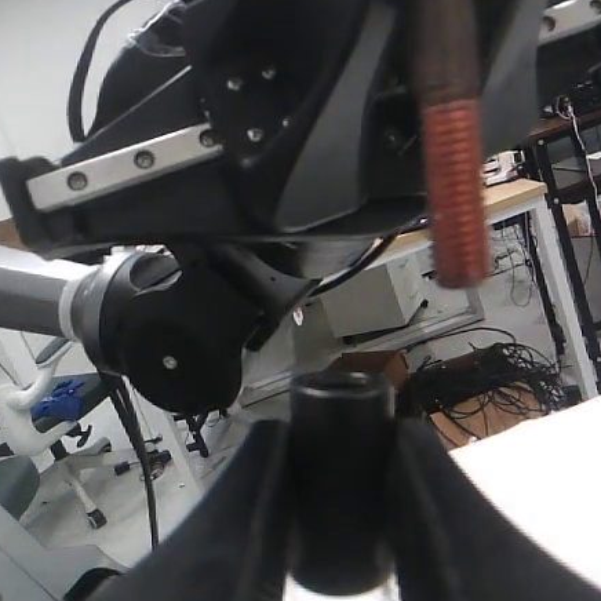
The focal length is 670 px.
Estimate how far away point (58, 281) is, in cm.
32.4
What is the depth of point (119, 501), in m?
2.53
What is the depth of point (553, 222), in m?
2.03
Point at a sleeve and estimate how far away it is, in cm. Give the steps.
Position in the image: (339, 536)
Edge pixels: (334, 596), (345, 371)
Size in pixels = √((345 − 334)² + (596 − 371)²) = 225 px
True size ≈ 3.5 cm
Distance = focal length × true size / size in pixels = 670 × 3.5 / 225 = 10.4 cm
